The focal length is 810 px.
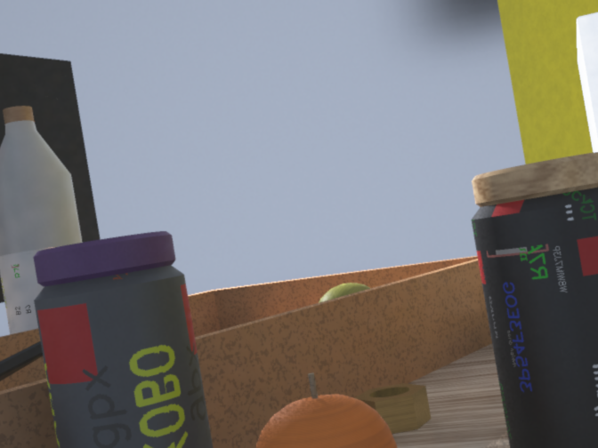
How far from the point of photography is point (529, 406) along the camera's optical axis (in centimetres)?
35.1

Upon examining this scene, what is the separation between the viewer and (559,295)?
0.337 metres

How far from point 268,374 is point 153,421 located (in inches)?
6.68

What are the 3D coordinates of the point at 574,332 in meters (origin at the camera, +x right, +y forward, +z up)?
(0.115, 0.335, -0.046)

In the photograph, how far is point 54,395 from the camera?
334mm

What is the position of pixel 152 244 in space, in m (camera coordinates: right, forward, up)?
(-0.060, 0.338, -0.009)

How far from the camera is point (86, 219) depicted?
115.0 centimetres

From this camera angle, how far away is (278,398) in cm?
49.4

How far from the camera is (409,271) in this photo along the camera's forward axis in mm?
823

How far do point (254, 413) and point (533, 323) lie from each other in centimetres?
19.5

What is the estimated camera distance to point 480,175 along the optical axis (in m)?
0.367

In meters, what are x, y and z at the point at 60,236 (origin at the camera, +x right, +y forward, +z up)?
(-0.250, 0.863, -0.013)

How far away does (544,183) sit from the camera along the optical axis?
340mm

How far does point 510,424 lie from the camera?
0.369 meters

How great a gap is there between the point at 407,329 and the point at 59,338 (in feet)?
1.110

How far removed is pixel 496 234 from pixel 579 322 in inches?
2.03
